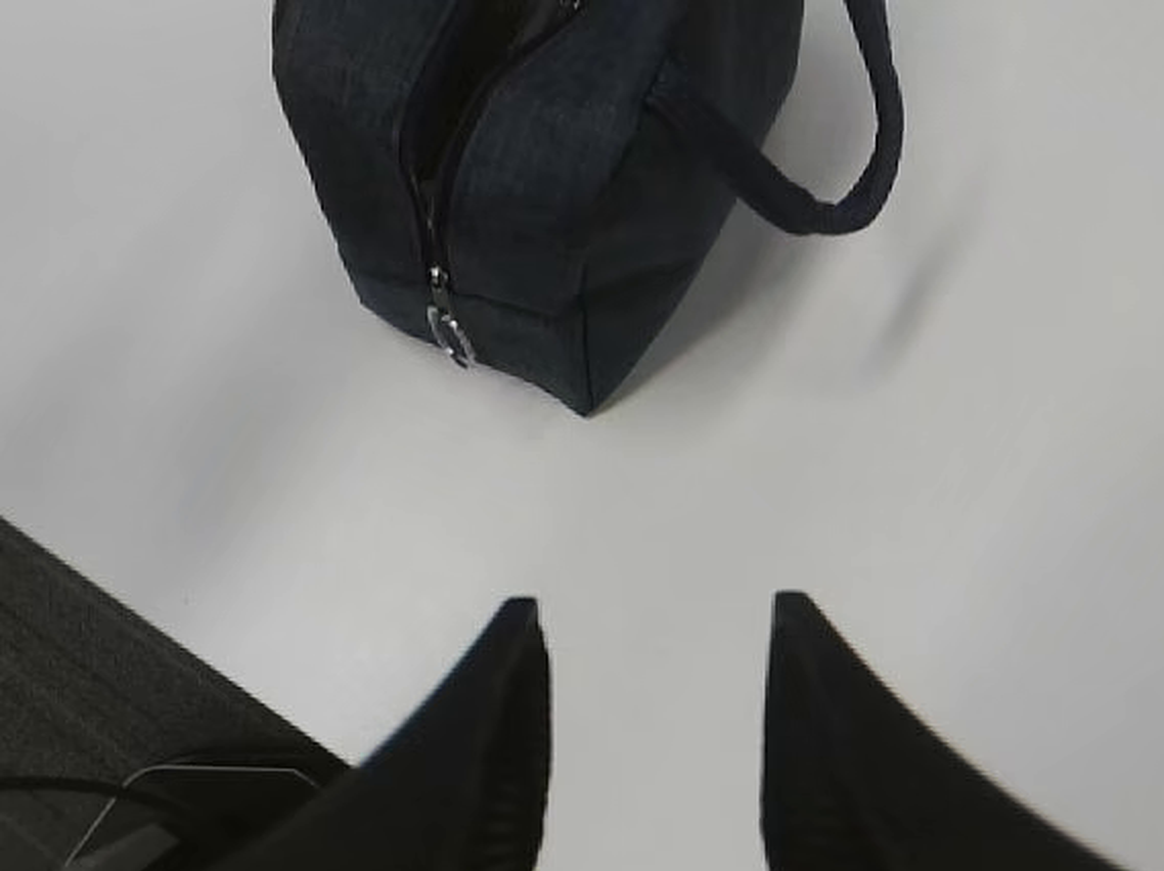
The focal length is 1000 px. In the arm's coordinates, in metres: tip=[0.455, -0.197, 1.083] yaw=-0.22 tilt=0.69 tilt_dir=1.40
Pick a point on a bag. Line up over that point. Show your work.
Bag: pixel (543, 164)
Going straight down, the gripper lands at: (670, 702)
Offset right in the picture ≈ -0.036 m
Offset up in the picture ≈ 0.160 m
Picture right, in the arm's axes = (cos(yaw), sin(yaw)) = (cos(-0.22), sin(-0.22)) = (0.976, -0.218)
Picture up, in the arm's axes = (-sin(yaw), cos(yaw)) = (0.218, 0.976)
Move = offset right × picture right + offset up × picture up = -0.036 × (0.976, -0.218) + 0.160 × (0.218, 0.976) = (0.000, 0.164) m
Target = tip + move = (0.455, -0.197) + (0.000, 0.164) = (0.455, -0.033) m
Length of the move = √(0.000² + 0.164²) = 0.164 m
Lined up before the move (within 0.02 m)? 0.164 ≥ 0.02, so no
